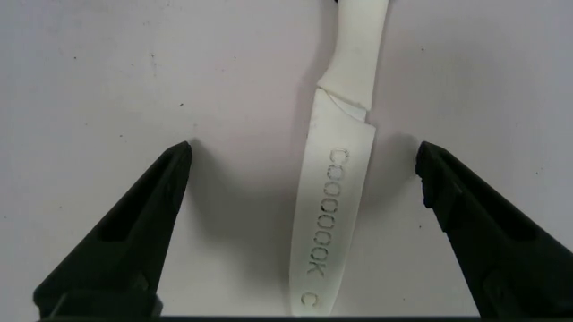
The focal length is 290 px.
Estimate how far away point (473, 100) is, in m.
0.116
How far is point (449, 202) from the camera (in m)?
0.092
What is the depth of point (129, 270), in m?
0.072
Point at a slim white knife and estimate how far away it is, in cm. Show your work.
Position in the image: (341, 135)
Opposite edges: (304, 151), (367, 162)
Size in pixels = √((367 - 304)² + (162 - 151)²) = 64 px
Physical size ≈ 2.5 cm
Distance from the camera = focal length × physical size / size in pixels = 290 × 2.5 / 64 = 11.3 cm
